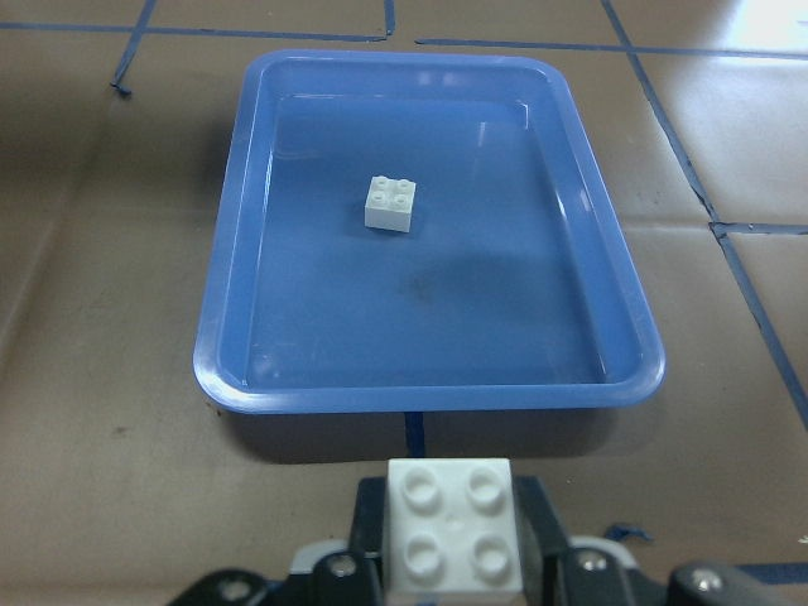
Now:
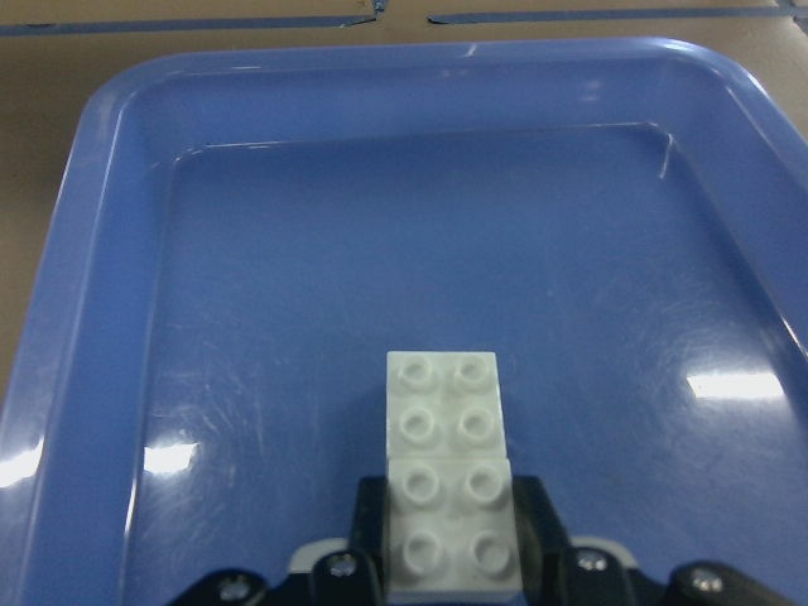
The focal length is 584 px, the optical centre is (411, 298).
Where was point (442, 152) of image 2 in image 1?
[410, 107]
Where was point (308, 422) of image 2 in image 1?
[335, 202]
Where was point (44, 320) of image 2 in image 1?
[237, 147]
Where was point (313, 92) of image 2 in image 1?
[349, 72]
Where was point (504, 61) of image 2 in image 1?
[442, 64]
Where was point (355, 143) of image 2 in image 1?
[367, 99]
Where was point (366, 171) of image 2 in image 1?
[371, 112]
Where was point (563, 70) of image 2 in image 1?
[472, 70]
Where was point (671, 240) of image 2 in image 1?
[511, 152]
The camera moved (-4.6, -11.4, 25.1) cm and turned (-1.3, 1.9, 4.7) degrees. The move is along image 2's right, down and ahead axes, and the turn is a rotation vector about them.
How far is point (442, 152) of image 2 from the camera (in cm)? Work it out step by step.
Same point in image 1: (410, 107)
Lens distortion: small
Without the rotation = (410, 107) rotated by (1.3, -1.9, -4.7) degrees = (374, 94)
Shift in x = 374 − 442 = -68 px
Pixels from centre = 374 − 411 = -37 px
Depth = (focal length × move right − pixels from centre × move ahead) ÷ shift = (584 × (-4.6) − (-37) × 25.1) ÷ (-68) = (-2686.4 − (-928.7)) ÷ (-68) = -1757.7 ÷ (-68) = 25.8 cm
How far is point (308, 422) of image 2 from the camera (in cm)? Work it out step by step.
Same point in image 1: (335, 202)
Lens distortion: small
Without the rotation = (335, 202) rotated by (1.3, -1.9, -4.7) degrees = (307, 195)
Shift in y = 195 − 422 = -227 px
Pixels from centre = 195 − 298 = -103 px
Depth = (focal length × move down − pixels from centre × move ahead) ÷ shift = (584 × (-11.4) − (-103) × 25.1) ÷ (-227) = (-6657.6 − (-2585.3)) ÷ (-227) = -4072.3 ÷ (-227) = 17.9 cm
